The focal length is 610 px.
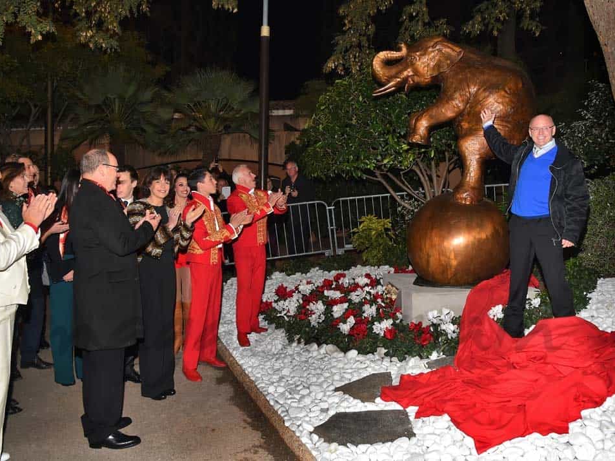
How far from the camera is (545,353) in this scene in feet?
14.8

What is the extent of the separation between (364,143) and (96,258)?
3.99 metres

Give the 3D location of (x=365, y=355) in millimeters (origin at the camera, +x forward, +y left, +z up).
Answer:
(5841, -554, -1193)

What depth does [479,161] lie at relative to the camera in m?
6.13

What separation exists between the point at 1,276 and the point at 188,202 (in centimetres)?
238

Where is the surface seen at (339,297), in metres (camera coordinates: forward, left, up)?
(7.58, -0.39, -0.83)

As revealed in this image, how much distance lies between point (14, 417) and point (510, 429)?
13.0ft

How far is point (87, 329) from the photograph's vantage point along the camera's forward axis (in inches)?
167

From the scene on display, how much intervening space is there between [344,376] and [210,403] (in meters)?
1.21

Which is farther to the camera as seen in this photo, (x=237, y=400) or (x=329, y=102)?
(x=329, y=102)

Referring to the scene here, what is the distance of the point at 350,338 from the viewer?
6169mm

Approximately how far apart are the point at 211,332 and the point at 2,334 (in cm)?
264

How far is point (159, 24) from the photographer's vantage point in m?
31.3

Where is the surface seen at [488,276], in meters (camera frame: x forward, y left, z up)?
(6.17, -1.82, -0.47)

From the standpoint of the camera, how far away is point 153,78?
76.4 ft

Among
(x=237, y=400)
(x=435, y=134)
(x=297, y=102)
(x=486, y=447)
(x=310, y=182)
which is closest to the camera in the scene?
(x=486, y=447)

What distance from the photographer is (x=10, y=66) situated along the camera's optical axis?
62.2ft

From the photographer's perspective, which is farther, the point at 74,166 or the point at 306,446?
the point at 74,166

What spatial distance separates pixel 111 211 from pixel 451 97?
357 cm

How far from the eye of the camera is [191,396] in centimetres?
556

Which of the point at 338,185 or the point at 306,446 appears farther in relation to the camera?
the point at 338,185

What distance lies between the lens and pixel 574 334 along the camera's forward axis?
461 centimetres

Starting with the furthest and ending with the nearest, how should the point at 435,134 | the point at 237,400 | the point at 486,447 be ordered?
the point at 435,134 → the point at 237,400 → the point at 486,447
